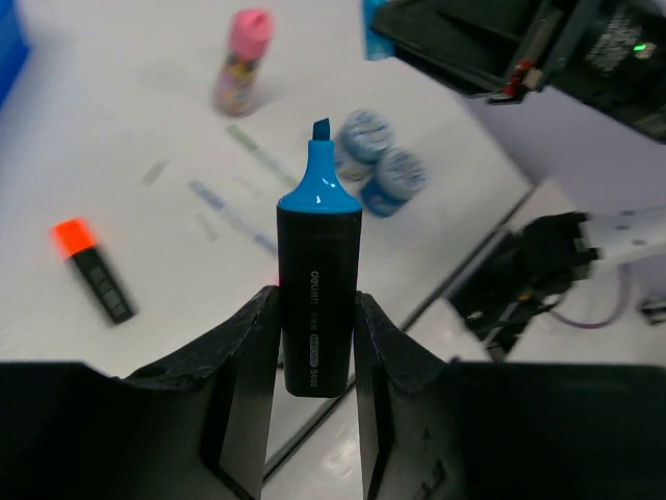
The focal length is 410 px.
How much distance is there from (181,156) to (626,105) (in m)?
0.408

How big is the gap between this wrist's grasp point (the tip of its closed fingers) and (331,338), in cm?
1.5

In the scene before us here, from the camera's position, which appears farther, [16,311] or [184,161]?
[184,161]

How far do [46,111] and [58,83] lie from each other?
0.131 feet

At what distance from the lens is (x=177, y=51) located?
0.513 metres

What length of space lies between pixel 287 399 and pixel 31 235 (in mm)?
281

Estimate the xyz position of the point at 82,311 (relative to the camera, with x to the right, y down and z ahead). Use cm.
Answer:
(-22.1, 5.1, 35.8)

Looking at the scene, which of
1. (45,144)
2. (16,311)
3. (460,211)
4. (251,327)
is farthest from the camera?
(460,211)

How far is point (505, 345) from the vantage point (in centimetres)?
55.1

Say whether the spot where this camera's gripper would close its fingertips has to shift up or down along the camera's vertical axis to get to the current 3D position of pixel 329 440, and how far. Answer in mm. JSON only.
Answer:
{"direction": "down", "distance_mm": 167}

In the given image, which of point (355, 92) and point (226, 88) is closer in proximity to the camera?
point (226, 88)

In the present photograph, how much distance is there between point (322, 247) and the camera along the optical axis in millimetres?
129

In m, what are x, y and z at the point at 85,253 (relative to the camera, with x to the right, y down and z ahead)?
(-0.222, 0.000, 0.364)

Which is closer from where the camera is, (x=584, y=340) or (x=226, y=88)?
(x=226, y=88)

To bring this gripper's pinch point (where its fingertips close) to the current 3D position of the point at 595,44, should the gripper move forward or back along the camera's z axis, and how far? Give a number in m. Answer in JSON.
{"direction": "forward", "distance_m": 0.065}

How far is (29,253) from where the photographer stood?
35.8 centimetres

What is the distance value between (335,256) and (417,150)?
544 millimetres

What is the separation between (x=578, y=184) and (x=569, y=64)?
582 millimetres

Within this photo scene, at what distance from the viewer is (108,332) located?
1.182ft

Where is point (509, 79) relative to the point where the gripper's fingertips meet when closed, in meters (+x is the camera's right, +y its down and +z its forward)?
(0.097, -0.106, 0.059)

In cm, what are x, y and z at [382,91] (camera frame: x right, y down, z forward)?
(7.9, -26.1, 65.3)

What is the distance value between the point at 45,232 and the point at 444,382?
17.06 inches

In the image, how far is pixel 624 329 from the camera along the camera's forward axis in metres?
0.682

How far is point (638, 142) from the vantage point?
0.630 meters

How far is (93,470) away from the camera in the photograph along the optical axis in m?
0.037

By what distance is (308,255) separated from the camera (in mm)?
130

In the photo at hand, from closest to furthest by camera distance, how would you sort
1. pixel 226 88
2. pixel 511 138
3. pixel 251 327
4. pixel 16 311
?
1. pixel 251 327
2. pixel 16 311
3. pixel 226 88
4. pixel 511 138
